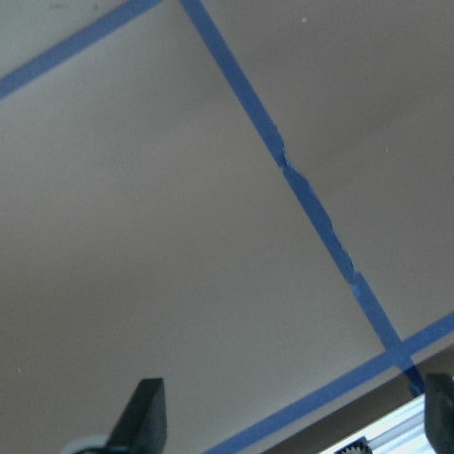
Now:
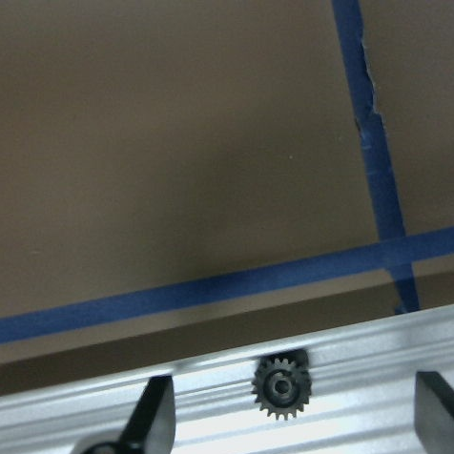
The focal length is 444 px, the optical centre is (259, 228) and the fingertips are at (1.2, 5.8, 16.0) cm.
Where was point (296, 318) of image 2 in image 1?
[351, 415]
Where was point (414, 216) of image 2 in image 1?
[402, 327]
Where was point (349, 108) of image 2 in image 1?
[339, 274]
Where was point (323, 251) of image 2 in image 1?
[352, 367]
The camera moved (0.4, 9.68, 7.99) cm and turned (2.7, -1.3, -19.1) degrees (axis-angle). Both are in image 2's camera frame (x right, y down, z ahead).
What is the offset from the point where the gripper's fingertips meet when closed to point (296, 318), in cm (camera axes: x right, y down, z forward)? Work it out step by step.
Match in image 1: (351, 415)
Lens distortion: small
Corrected for the turn = (351, 415) rotated by (-2.7, 1.3, 19.1) degrees = (292, 463)
Disparity in y = 463 - 318 = 145 px
Pixels from centre = 463 - 228 = 235 px
Depth = (focal length · move down - pixels from centre · move ahead) / disparity = (444 · 9.68 - 235 · 7.99) / 145 = (4297.92 - 1877.65) / 145 = 2420.27 / 145 = 16.7 cm
Right of the camera = (x - centre x) · depth / focal length = (296 - 259) · 16.7 / 444 = 1.4 cm
Down from the camera = (y - centre y) · depth / focal length = (318 - 228) · 16.7 / 444 = 3.4 cm
Offset = (right, down, depth) - fingertips = (1.4, 3.4, 16.7) - (1.2, 5.8, 16.0) = (0.2, -2.4, 0.7) cm
Would closing now pinch that exact spot? no
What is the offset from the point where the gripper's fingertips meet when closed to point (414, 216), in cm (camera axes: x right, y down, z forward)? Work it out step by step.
Match in image 1: (402, 327)
Lens distortion: small
Corrected for the turn = (402, 327) rotated by (-2.7, 1.3, 19.1) degrees = (370, 394)
Disparity in y = 394 - 216 = 178 px
Pixels from centre = 394 - 228 = 166 px
Depth = (focal length · move down - pixels from centre · move ahead) / disparity = (444 · 9.68 - 166 · 7.99) / 178 = (4297.92 - 1326.34) / 178 = 2971.58 / 178 = 16.7 cm
Right of the camera = (x - centre x) · depth / focal length = (414 - 259) · 16.7 / 444 = 5.8 cm
Down from the camera = (y - centre y) · depth / focal length = (216 - 228) · 16.7 / 444 = -0.5 cm
Offset = (right, down, depth) - fingertips = (5.8, -0.5, 16.7) - (1.2, 5.8, 16.0) = (4.6, -6.3, 0.7) cm
Would closing now pinch that exact spot? no
